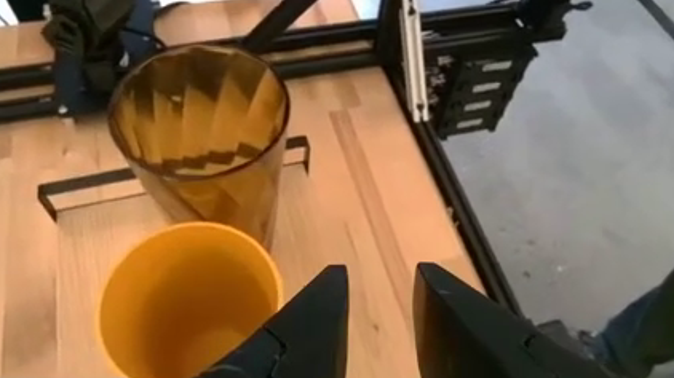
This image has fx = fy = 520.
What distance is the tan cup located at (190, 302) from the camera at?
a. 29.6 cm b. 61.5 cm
a. 29.6 cm
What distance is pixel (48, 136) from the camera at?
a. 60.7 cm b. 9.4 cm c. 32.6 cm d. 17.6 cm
a. 60.7 cm
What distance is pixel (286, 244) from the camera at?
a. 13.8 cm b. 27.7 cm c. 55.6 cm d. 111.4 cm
c. 55.6 cm
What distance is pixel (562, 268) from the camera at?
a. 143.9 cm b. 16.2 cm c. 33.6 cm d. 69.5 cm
a. 143.9 cm
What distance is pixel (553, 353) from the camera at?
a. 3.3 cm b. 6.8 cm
b. 6.8 cm
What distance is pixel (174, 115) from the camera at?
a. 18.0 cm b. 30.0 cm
b. 30.0 cm
